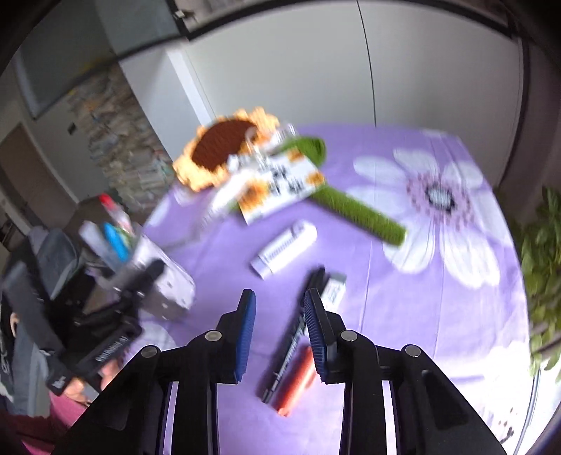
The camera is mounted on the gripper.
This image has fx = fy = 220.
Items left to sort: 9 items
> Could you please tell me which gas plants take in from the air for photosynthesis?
Plants take in carbon dioxide for photosynthesis.
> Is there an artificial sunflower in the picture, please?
Yes, there is an artificial sunflower.
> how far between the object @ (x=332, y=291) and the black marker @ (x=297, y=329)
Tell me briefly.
Around 1.8 inches.
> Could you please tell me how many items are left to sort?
There are 9 items left to sort.
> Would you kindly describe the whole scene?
A purple surface printed with large white flowers holds a few pen-like items, a white cylindrical object and a sunflower with a green stem. Black gripper fingers with blue tips reach in from the bottom, and another dark robotic device is on the left. Pale panels stand behind the surface, and green leaves are visible on the right.
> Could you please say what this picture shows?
It shows a black gripper above a purple, flower-patterned surface with several pen-like items and an artificial sunflower on it.
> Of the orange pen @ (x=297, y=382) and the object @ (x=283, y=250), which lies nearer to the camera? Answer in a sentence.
That would be the orange pen.
